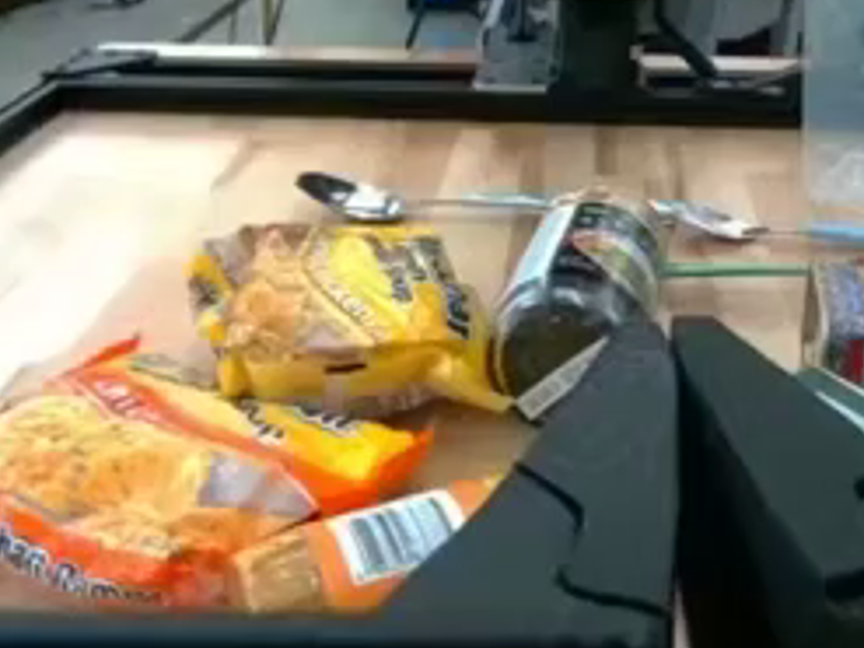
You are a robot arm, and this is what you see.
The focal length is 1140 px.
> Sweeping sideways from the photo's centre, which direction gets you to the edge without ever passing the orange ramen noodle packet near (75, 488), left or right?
right
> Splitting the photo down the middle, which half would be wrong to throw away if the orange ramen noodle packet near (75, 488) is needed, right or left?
left
